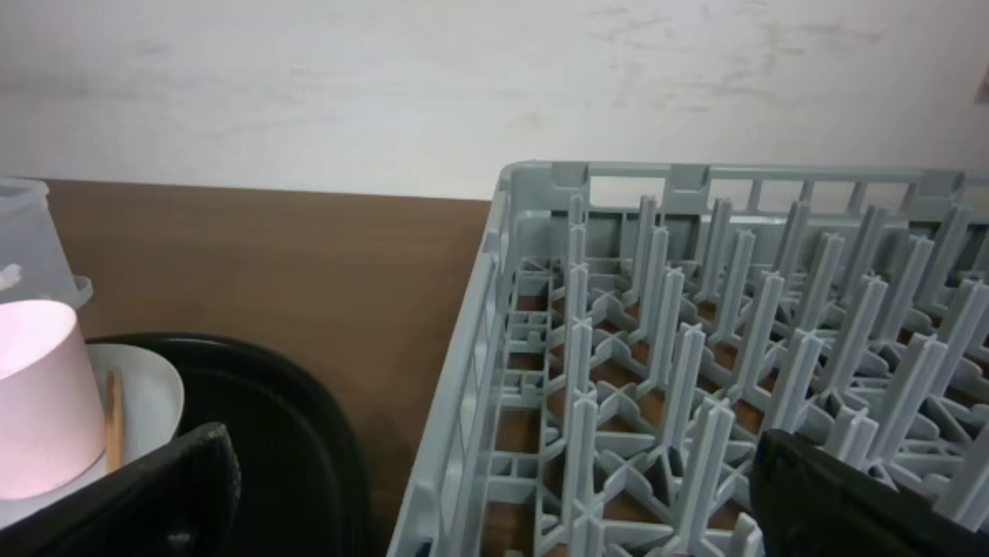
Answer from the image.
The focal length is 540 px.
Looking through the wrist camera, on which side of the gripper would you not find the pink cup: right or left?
right
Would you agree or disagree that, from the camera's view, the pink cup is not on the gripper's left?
disagree
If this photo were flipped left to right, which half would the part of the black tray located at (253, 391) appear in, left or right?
right
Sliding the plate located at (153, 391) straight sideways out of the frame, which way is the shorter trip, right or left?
left
